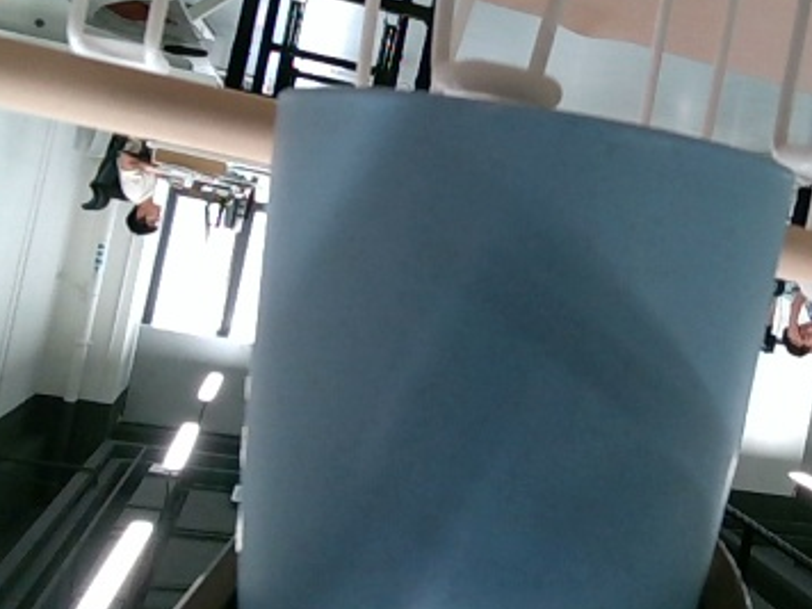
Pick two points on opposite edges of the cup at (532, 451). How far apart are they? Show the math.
Actual size ≈ 7.0 cm
Edges: (245, 420), (730, 473)
Size in pixels = √((730 - 245)² + (473 - 420)²) = 488 px
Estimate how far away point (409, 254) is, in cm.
10.7
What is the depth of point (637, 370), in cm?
11.1
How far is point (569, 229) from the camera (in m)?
0.105
